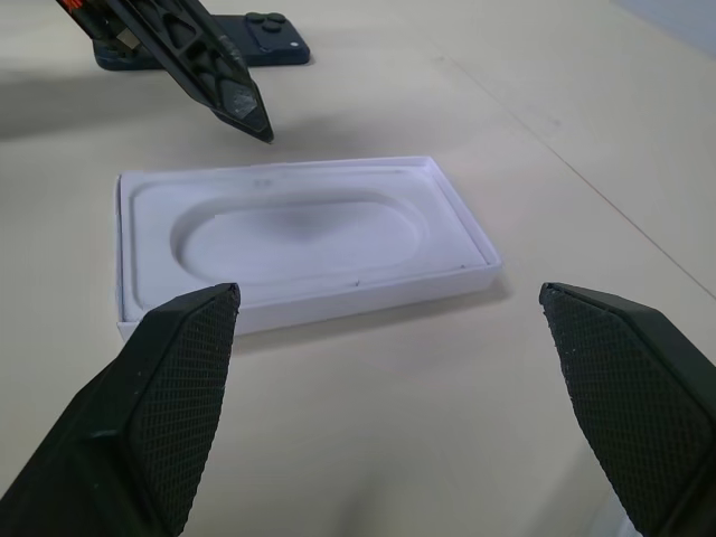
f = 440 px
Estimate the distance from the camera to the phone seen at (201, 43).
roughly 19.9 cm
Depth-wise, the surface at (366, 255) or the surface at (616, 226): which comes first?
the surface at (366, 255)
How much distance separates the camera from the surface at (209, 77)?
roughly 21.1 cm
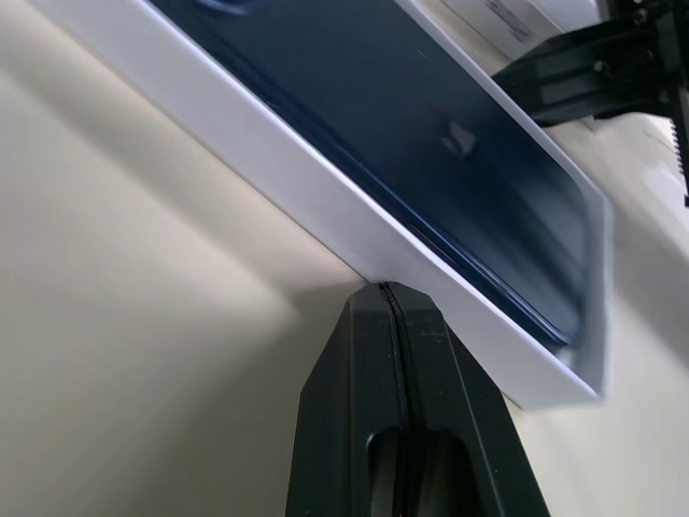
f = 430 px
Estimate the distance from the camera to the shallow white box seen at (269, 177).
roughly 9.4 cm
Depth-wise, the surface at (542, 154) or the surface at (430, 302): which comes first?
the surface at (430, 302)
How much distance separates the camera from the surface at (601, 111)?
roughly 17.6 cm
